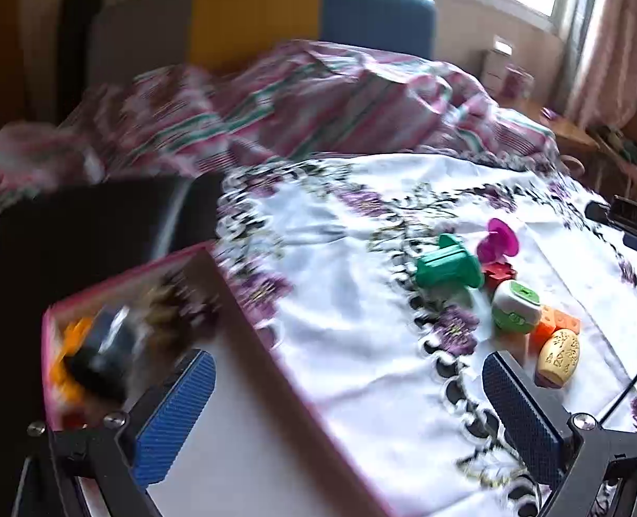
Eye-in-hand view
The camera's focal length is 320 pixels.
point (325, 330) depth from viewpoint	27.2 cm
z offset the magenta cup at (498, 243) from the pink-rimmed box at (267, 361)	10.2 cm
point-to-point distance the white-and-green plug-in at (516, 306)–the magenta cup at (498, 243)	11.2 cm
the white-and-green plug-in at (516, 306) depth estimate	24.9 cm
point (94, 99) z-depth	69.4 cm
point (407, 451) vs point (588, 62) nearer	point (407, 451)
